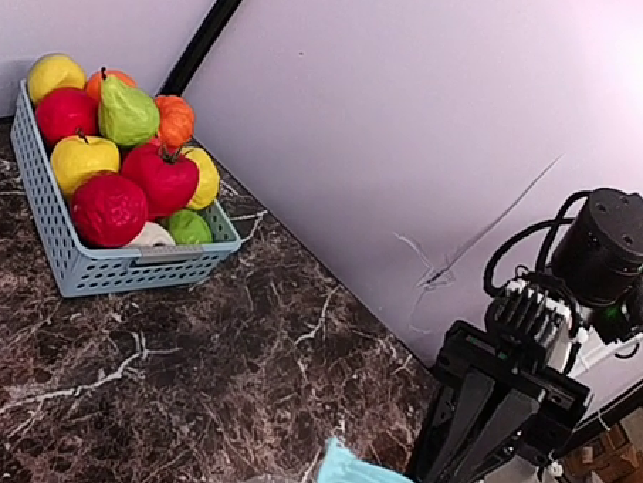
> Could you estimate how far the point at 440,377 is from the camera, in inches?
12.1 in
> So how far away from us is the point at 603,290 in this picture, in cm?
27.2 cm
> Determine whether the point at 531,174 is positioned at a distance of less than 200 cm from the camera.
Yes
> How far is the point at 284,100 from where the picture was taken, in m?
0.832 m
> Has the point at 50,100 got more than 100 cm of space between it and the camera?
No
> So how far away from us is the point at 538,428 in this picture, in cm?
26.1 cm
